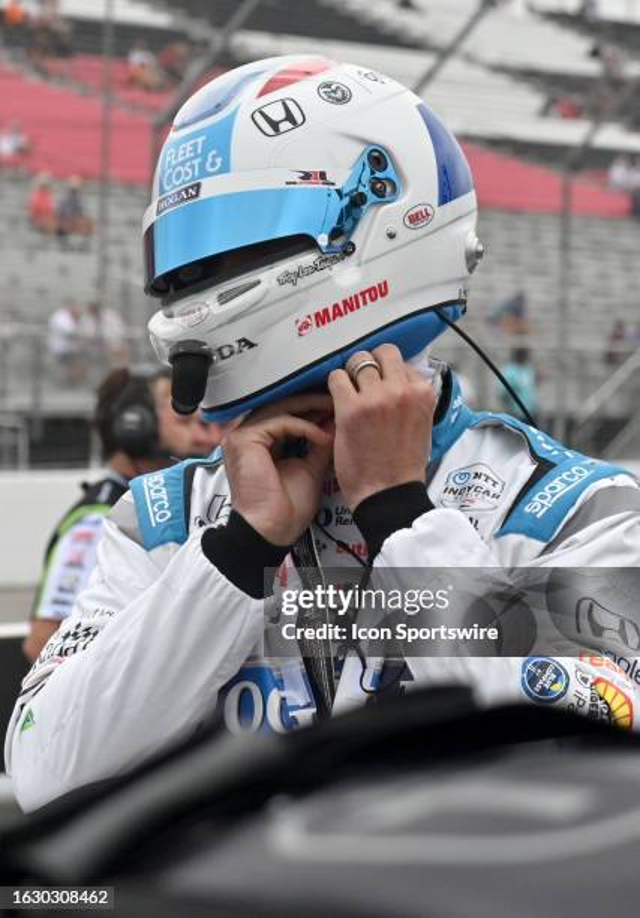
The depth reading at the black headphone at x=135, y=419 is 3.2 metres.
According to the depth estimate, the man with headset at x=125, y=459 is 3.2 metres from the camera.
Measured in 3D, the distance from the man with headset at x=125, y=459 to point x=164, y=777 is 2.2 metres.
